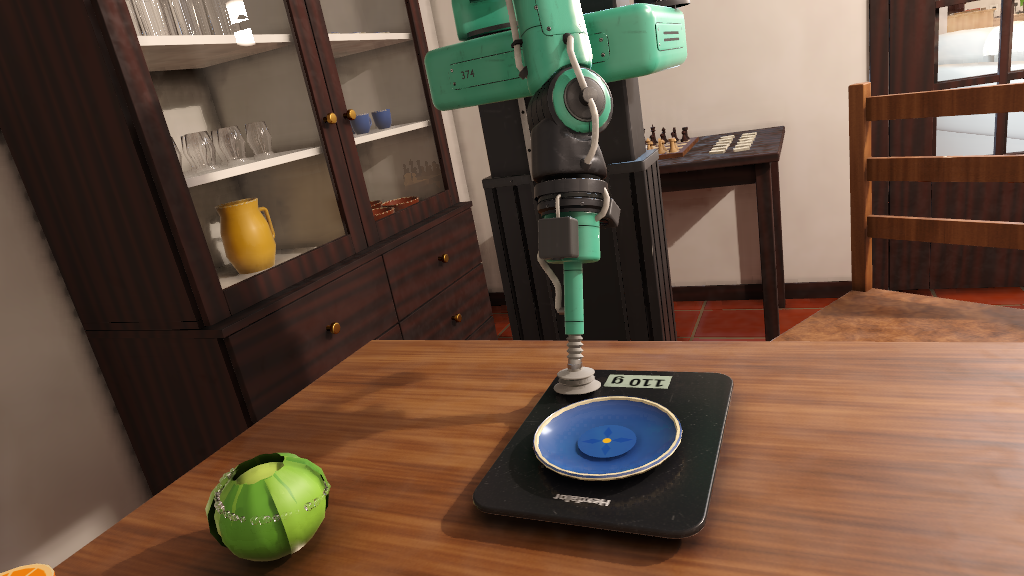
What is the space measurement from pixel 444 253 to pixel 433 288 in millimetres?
131

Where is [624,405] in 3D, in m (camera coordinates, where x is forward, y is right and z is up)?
(0.537, 0.095, -0.100)

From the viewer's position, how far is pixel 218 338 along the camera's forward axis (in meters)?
1.265

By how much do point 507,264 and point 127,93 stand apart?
0.748 metres

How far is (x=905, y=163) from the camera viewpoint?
1.329 meters

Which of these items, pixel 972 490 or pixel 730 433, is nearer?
pixel 972 490

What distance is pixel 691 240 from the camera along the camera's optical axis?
2.748 m

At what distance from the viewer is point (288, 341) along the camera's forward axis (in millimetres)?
1405

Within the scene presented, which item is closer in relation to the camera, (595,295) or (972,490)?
(972,490)

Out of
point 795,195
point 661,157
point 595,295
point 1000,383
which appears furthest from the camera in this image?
point 795,195

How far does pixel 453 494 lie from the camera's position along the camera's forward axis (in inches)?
20.04

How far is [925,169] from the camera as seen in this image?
130.3 centimetres

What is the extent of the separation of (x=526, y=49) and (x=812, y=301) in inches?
92.84

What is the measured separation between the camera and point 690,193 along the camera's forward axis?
2.680 m

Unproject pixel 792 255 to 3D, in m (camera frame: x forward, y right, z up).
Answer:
(2.604, 1.151, 0.133)

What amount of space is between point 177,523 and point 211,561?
0.264ft

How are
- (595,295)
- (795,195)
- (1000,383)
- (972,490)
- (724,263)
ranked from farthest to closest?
(724,263), (795,195), (595,295), (1000,383), (972,490)

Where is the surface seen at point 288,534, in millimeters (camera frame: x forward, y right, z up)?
(443, -156, -172)

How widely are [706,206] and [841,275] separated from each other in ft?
1.962

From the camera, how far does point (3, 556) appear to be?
129.8 centimetres

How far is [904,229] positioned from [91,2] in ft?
5.384

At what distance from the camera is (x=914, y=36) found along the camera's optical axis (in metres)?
2.215

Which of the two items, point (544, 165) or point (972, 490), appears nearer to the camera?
point (972, 490)
